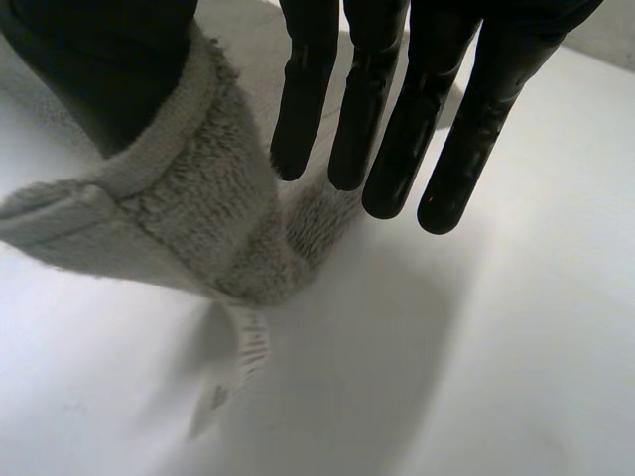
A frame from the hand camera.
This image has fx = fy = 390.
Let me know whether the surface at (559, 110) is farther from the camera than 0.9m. no
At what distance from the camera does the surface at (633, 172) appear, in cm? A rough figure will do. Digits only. 43
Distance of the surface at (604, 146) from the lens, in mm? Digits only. 457
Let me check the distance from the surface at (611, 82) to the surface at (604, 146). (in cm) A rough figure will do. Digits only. 17
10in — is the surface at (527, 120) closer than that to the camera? no
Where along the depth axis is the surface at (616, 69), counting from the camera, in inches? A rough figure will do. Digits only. 23
